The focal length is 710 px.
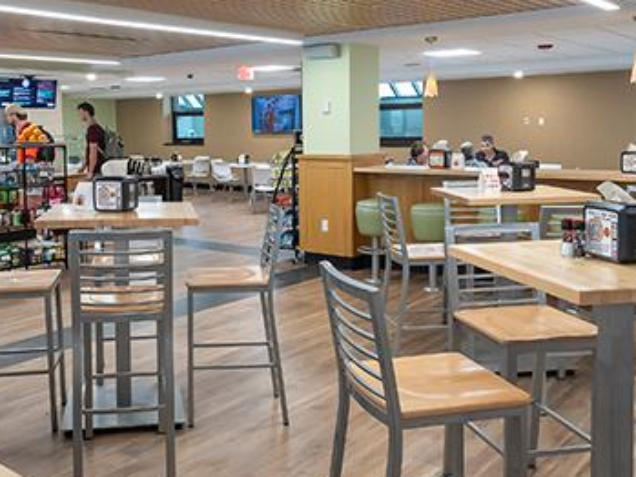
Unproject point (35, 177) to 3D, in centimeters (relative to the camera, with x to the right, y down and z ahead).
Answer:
(-298, -65, 713)

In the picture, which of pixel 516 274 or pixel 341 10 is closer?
pixel 516 274

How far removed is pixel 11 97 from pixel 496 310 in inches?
261

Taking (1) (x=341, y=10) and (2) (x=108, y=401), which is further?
(1) (x=341, y=10)

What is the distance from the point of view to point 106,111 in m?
18.2

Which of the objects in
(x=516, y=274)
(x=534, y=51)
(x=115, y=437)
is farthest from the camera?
(x=534, y=51)

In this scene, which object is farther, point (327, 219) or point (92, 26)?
point (327, 219)

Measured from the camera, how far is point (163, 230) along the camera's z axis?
298 cm

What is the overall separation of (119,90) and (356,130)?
9.14 m

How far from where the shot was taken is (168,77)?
12366 mm

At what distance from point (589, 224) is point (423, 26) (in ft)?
15.9

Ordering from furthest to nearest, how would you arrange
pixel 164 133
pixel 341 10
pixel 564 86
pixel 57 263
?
pixel 164 133, pixel 564 86, pixel 57 263, pixel 341 10

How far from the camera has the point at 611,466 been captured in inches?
91.4

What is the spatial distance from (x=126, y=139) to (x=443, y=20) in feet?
43.7

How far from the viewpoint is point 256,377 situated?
434 cm

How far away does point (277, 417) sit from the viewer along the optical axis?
3.74 metres

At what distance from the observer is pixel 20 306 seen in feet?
18.7

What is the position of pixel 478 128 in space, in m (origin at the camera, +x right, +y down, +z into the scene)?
(2.88, -2.10, 13.30)

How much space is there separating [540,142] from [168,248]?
1087 cm

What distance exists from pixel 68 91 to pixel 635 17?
1220 cm

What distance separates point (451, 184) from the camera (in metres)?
6.29

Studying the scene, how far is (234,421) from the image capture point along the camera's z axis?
12.1ft

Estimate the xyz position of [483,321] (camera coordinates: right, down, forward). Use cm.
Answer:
(60, 29, 280)
